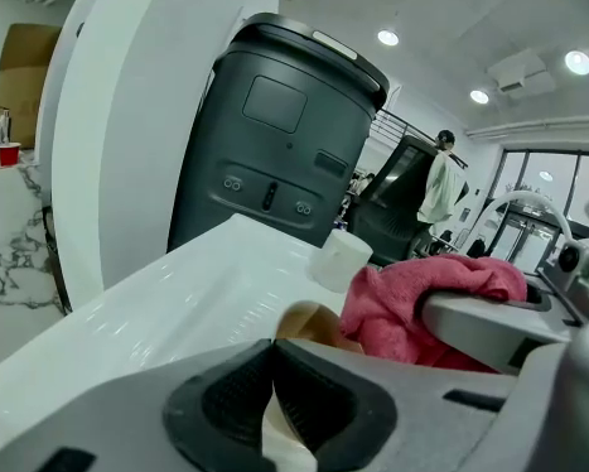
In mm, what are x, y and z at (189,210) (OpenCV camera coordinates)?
(-318, -83, 526)

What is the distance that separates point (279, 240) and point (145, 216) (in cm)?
32.7

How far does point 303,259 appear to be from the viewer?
396mm

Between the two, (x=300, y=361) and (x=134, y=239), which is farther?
(x=134, y=239)

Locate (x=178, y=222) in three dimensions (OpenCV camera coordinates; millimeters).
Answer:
(-363, -46, 532)

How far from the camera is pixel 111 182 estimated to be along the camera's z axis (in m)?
0.243

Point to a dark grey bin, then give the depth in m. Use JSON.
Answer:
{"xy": [286, 134], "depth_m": 0.511}

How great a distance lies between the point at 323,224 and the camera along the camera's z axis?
0.673 meters

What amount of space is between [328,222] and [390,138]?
19.962 feet

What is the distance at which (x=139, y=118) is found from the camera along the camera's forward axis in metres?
0.245

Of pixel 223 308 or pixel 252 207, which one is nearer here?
pixel 223 308

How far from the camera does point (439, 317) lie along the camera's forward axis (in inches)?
3.58

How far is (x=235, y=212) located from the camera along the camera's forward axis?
0.559 metres

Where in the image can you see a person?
(444, 183)

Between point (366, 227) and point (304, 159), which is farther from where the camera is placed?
point (366, 227)

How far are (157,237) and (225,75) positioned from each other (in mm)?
510

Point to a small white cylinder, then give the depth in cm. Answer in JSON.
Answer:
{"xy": [346, 263], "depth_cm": 32.2}

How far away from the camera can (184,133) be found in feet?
1.292

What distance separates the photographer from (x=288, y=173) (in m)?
0.558

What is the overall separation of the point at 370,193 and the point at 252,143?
2.027 ft
